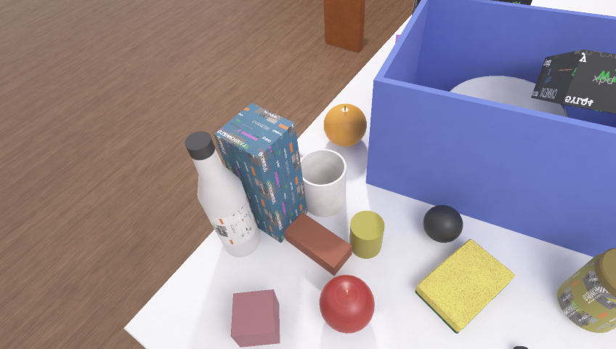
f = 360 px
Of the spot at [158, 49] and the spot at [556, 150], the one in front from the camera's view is the spot at [556, 150].
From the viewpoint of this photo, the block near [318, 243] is 21.3 inches away.
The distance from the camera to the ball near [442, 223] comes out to 20.4 inches.
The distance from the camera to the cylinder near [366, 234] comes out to 20.1 inches.
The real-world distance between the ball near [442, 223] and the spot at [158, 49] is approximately 95.8 inches.
